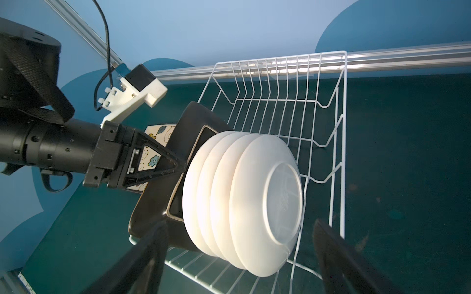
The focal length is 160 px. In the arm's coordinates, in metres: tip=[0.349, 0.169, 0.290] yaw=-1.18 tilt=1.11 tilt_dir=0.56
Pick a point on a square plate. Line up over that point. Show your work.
Square plate: pixel (158, 203)
Where the gripper would land: (276, 249)
Offset right in the picture ≈ -0.137 m
Offset up in the picture ≈ 0.045 m
Picture right, in the arm's axes = (cos(yaw), sin(yaw)) = (cos(-1.18), sin(-1.18)) = (0.381, -0.925)
Picture up, in the arm's axes = (-sin(yaw), cos(yaw)) = (0.925, 0.381)
Move = offset right × picture right + offset up × picture up = -0.137 × (0.381, -0.925) + 0.045 × (0.925, 0.381) = (-0.011, 0.144) m
Target = tip + move = (0.349, 0.169) + (-0.011, 0.144) = (0.338, 0.313) m
Distance to move = √((-0.011)² + 0.144²) = 0.144 m
Lined up before the move (within 0.02 m)? 0.144 ≥ 0.02, so no
